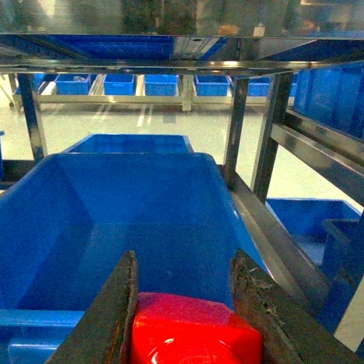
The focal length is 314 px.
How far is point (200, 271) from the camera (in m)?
0.540
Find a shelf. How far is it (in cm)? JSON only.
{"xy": [263, 167], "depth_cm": 101.3}
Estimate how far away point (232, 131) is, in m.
1.007
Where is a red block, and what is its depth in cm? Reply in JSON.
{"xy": [195, 342], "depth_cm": 6.9}
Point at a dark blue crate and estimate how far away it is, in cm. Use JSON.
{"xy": [97, 226], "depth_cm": 68.5}
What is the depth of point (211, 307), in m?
0.085
